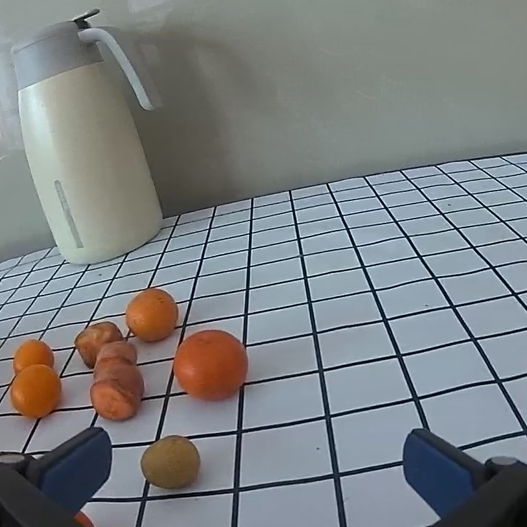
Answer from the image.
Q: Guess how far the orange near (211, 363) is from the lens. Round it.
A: 26 cm
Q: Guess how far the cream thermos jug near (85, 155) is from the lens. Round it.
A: 46 cm
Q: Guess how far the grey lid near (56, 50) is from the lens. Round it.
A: 41 cm
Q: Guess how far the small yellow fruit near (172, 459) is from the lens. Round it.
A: 21 cm
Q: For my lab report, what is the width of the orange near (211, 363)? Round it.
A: 4 cm
